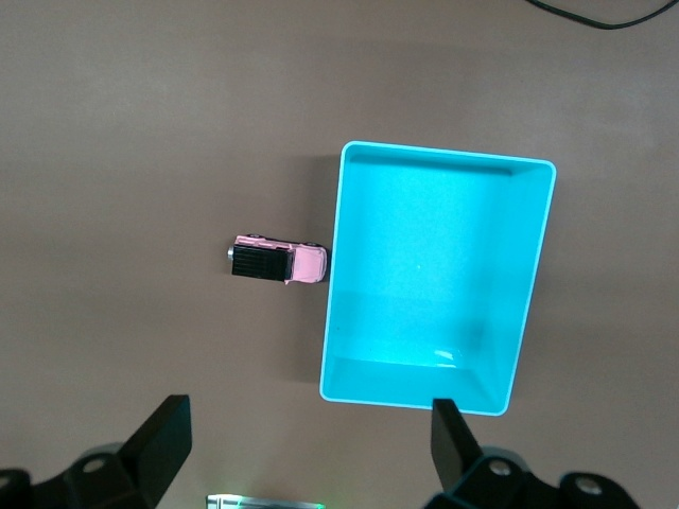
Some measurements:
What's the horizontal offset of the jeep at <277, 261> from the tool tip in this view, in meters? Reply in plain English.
The horizontal offset in the image from the tool tip to the jeep at <277, 261> is 0.068 meters to the left.
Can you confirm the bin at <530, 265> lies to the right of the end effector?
yes
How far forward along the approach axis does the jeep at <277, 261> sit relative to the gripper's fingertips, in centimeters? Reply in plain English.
The along-axis distance from the fingertips to the jeep at <277, 261> works out to 36.1 centimeters.
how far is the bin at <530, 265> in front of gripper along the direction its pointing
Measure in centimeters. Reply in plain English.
The along-axis distance from the fingertips to the bin at <530, 265> works out to 28.4 centimeters.
